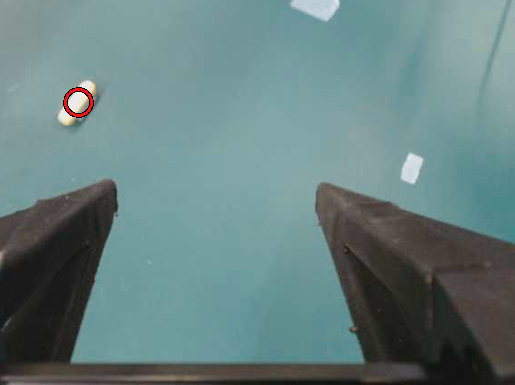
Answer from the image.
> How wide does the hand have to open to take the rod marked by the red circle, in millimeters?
13 mm
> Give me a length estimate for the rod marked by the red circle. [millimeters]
27 mm
